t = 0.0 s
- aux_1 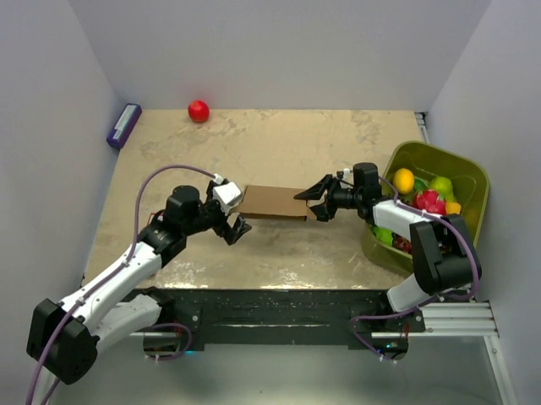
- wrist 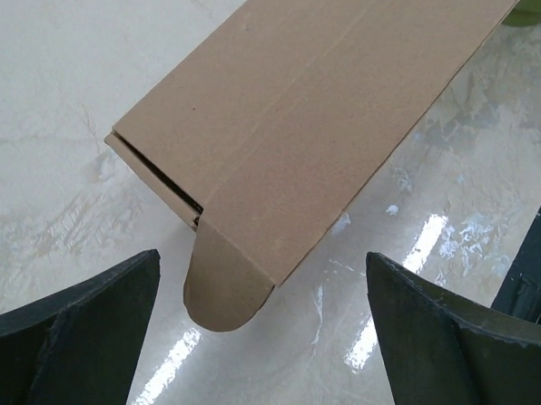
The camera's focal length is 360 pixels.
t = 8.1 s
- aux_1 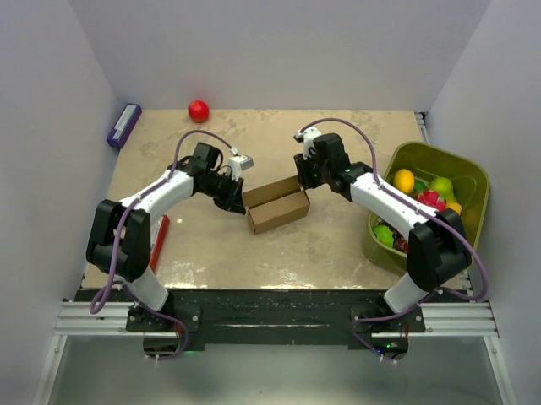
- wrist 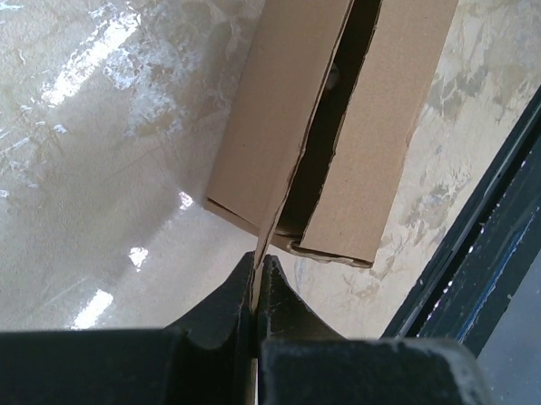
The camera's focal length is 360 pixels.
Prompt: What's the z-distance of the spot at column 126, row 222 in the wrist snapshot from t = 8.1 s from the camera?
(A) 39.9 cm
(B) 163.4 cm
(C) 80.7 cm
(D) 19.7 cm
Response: (D)

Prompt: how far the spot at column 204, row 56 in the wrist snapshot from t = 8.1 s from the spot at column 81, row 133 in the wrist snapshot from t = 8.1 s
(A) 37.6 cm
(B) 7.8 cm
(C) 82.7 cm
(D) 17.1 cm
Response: (B)

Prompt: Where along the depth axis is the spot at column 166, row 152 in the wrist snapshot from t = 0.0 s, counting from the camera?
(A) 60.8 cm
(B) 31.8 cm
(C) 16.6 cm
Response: (C)

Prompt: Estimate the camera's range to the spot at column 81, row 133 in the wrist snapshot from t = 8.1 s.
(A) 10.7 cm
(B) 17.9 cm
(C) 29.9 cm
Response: (B)

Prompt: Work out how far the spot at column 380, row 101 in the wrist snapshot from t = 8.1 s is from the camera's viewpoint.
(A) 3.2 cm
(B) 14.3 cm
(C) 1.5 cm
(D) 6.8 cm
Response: (B)

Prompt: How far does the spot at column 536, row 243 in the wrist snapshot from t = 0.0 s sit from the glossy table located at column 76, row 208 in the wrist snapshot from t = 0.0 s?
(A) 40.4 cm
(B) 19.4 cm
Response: (A)

